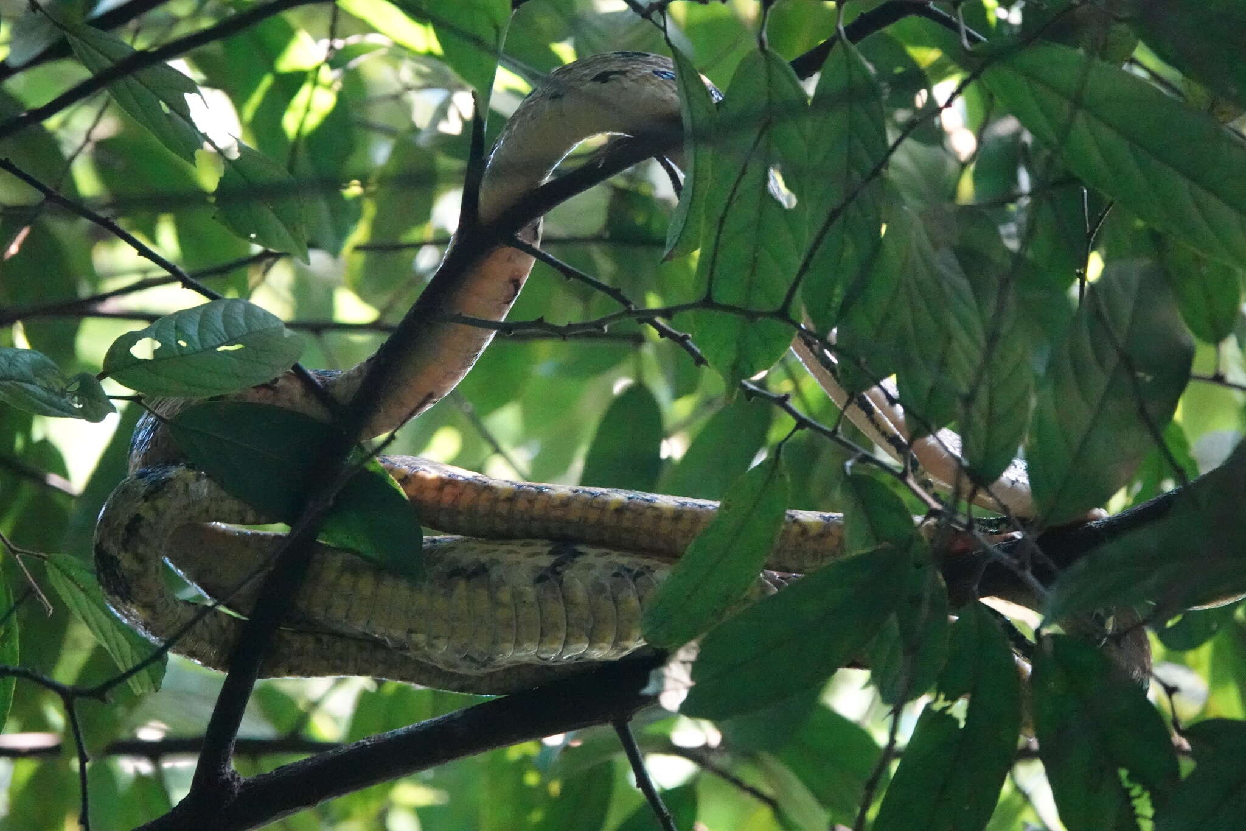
Looking through the camera, the drooping leaf located at x=750, y=218 is about 62.8 cm away.
The range from the camera to the sunlit leaf located at x=203, y=352 is 66.2 cm.
From the lens, point x=443, y=361 is about 78.6 cm away.
From where the picture was taken, point x=573, y=115 is about 76.1 cm away.
The z-distance from the camera to point x=218, y=558 is 82.8 cm.
